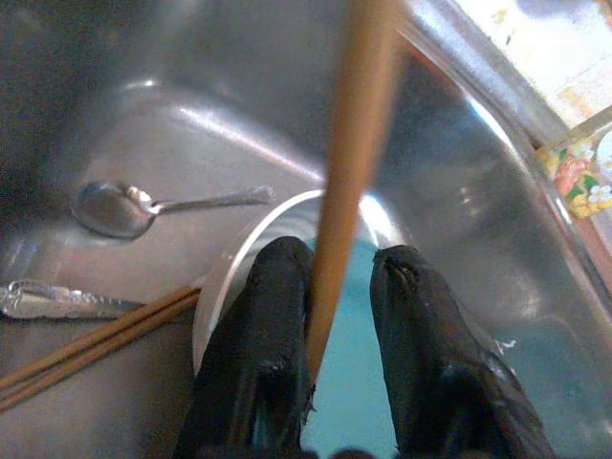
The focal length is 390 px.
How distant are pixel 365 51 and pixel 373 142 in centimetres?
1.5

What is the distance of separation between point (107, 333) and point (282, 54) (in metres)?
0.211

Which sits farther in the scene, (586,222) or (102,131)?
(586,222)

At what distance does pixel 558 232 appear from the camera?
305 millimetres

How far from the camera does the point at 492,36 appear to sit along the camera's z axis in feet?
1.218

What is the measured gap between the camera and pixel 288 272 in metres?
0.080

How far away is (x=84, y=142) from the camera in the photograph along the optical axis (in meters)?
0.227

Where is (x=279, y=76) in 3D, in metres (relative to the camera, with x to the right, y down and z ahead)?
(-0.022, -0.114, 0.287)

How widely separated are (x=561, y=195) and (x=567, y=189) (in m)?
0.044

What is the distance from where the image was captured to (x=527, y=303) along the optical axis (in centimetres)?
30.4

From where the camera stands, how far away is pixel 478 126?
32.7 cm

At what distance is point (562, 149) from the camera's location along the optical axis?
36.3 cm

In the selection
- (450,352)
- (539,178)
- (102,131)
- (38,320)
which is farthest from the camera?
(539,178)

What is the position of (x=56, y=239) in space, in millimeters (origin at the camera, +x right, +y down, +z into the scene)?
(-132, 5, 202)

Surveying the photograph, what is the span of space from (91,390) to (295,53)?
0.794ft

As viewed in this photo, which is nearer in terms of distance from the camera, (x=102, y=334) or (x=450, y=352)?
(x=450, y=352)

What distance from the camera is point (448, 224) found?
0.364 m

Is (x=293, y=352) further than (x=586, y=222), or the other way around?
(x=586, y=222)

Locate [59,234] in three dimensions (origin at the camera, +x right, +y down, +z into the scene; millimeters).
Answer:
(-132, 2, 204)

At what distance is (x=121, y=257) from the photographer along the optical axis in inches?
8.52

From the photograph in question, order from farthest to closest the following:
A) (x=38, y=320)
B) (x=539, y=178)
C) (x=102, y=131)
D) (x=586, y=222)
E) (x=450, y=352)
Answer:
(x=586, y=222), (x=539, y=178), (x=102, y=131), (x=38, y=320), (x=450, y=352)

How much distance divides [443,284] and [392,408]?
2.6 cm

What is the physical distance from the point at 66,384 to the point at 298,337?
17.2 cm
